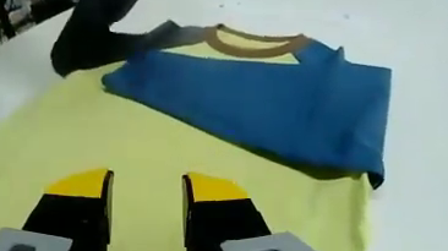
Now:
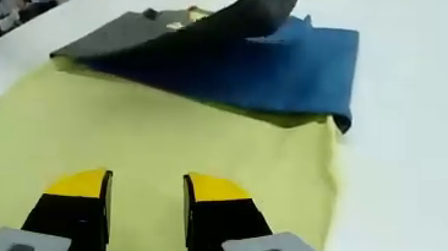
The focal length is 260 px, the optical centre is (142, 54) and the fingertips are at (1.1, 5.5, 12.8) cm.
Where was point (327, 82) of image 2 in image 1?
[359, 129]
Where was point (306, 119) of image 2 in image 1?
[339, 173]
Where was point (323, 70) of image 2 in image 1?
[355, 113]
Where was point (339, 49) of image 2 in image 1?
[371, 89]
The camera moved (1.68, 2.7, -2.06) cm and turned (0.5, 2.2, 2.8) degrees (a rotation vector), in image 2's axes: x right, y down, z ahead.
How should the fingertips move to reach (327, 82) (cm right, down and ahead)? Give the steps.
In image 1: (359, 129)
Lens distortion: too large to triangulate
Estimated depth ≈ 15.9 cm
Right of the camera ≈ 13.9 cm
Down from the camera ≈ 2.1 cm
Offset = (right, down, depth) - fingertips = (13.9, 2.1, 15.9) - (1.1, 5.5, 12.8) = (12.8, -3.4, 3.1) cm
Between the fingers? no
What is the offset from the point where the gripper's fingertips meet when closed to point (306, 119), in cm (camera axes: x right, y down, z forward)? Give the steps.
In image 1: (339, 173)
Lens distortion: too large to triangulate
Estimated depth ≈ 14.3 cm
Right of the camera ≈ 10.8 cm
Down from the camera ≈ 4.3 cm
Offset = (right, down, depth) - fingertips = (10.8, 4.3, 14.3) - (1.1, 5.5, 12.8) = (9.7, -1.2, 1.5) cm
Between the fingers? no
